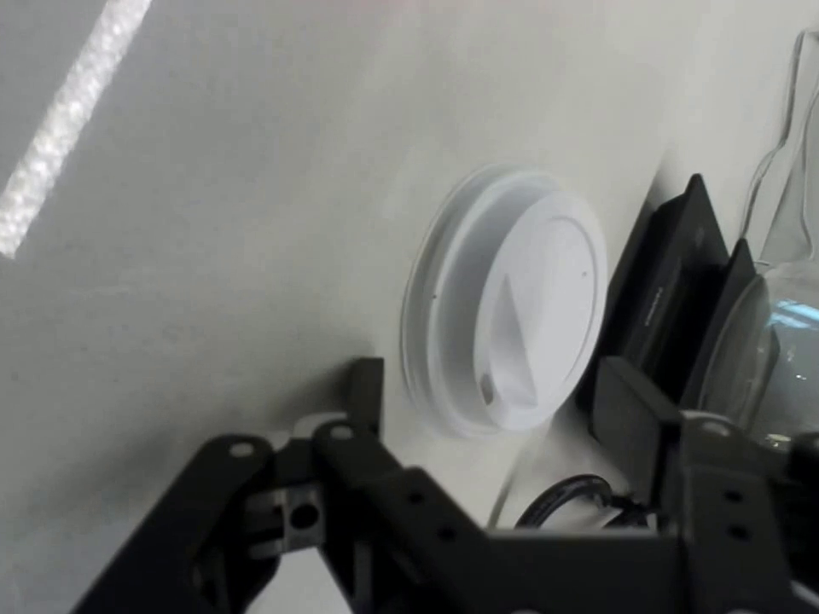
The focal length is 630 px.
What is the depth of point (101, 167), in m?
0.105
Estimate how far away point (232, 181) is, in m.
0.123
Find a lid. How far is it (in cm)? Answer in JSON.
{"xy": [505, 295], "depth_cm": 18.2}
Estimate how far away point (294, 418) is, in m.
0.149
